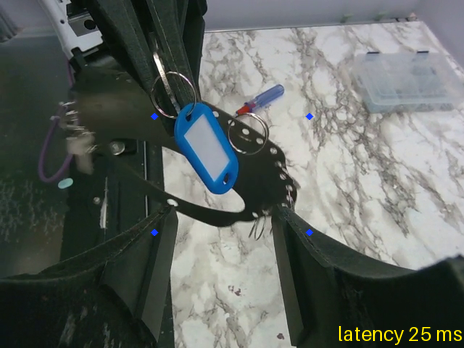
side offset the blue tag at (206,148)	6 millimetres left
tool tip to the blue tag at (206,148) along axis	7 millimetres
